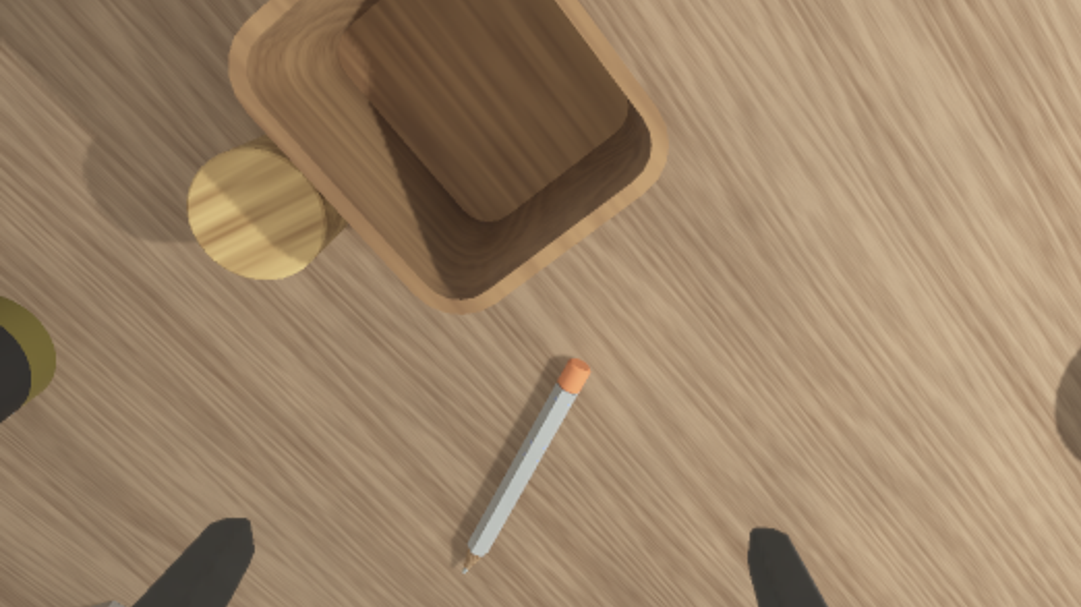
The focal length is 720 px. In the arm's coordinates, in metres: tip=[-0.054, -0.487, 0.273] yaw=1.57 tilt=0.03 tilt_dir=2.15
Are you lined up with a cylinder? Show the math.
Cylinder: at (259, 212)
Going straight down, the gripper lands at: (544, 186)
Offset right in the picture ≈ -0.095 m
Offset up in the picture ≈ -0.001 m
Picture right, in the arm's axes = (cos(yaw), sin(yaw)) = (cos(1.57), sin(1.57)) = (0.001, 1.000)
Picture up, in the arm's axes = (-sin(yaw), cos(yaw)) = (-1.000, 0.001)
Move = offset right * picture right + offset up * picture up = -0.095 * (0.001, 1.000) + (-0.001) * (-1.000, 0.001) = (0.001, -0.095) m
Goal = tip + move = (-0.054, -0.487) + (0.001, -0.095) = (-0.053, -0.582) m
Length of the move = sqrt(0.001^2 + (-0.095)^2) = 0.095 m
Lined up (within 0.02 m)? 0.095 >= 0.02, so no
